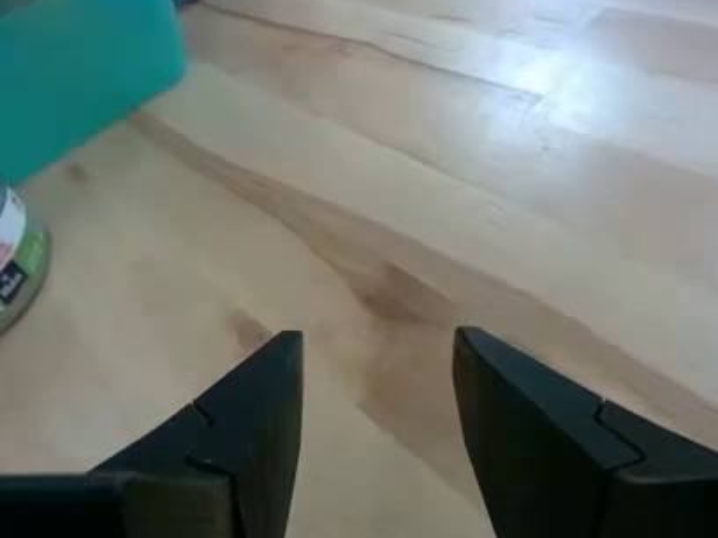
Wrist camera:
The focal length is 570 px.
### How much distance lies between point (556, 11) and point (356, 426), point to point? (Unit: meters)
0.225 m

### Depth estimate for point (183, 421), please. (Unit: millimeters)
69 mm

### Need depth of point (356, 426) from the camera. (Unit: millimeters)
155 mm

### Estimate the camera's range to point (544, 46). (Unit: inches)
10.1 in

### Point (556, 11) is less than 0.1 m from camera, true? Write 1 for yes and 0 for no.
0

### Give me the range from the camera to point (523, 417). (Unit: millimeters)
77 mm

